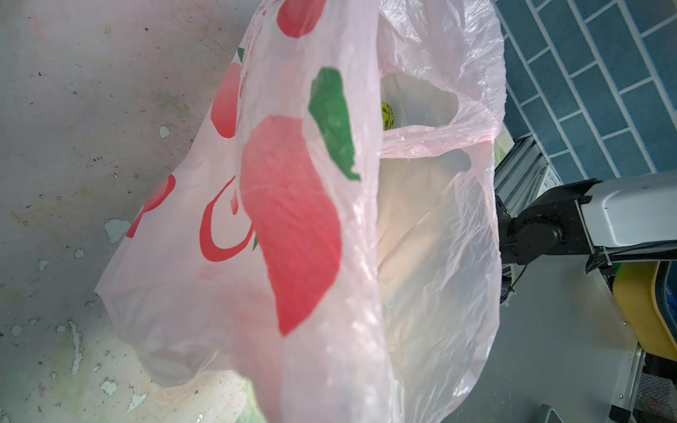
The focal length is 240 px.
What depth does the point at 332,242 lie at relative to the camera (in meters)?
0.05

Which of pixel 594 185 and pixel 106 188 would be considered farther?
pixel 594 185

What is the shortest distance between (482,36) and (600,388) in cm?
72.9

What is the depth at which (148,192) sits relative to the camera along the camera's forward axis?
23.2 cm

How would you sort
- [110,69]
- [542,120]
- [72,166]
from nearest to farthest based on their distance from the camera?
[72,166] < [110,69] < [542,120]

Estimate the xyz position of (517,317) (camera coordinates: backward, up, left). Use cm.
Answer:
(-42.4, -14.5, -33.6)

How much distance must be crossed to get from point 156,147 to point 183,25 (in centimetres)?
13.8

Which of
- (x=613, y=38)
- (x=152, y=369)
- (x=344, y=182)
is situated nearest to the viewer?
(x=344, y=182)

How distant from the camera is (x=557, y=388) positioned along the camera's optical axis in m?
0.45

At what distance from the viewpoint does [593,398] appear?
1.616 ft

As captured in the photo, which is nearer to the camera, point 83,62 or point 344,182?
point 344,182

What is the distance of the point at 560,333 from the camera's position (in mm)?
472

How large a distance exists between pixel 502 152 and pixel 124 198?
617 mm

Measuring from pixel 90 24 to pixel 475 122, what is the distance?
0.36 metres

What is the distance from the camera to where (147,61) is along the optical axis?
9.72 inches

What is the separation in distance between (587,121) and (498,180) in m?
0.21

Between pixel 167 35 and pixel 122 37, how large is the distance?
0.04 metres

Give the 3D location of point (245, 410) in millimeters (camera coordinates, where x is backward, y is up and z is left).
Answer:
(-241, -170, 85)

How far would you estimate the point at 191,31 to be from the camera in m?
0.27

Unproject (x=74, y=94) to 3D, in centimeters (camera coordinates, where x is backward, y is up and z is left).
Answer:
(-21.9, 11.8, 23.5)

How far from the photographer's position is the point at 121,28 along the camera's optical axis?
24.1 cm

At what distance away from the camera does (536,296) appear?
456 mm
